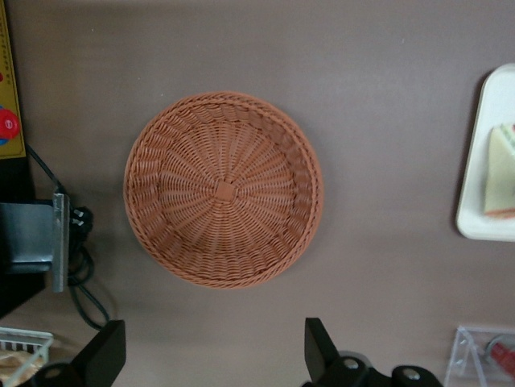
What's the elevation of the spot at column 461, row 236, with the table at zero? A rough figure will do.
0 cm

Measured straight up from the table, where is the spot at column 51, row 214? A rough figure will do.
6 cm

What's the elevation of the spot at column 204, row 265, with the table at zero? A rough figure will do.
3 cm

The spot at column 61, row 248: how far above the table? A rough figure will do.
8 cm

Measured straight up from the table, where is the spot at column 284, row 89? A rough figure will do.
0 cm

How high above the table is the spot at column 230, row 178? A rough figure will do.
2 cm

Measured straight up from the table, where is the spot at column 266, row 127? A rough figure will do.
3 cm

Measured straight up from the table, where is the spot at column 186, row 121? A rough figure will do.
3 cm

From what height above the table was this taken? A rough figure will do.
50 cm

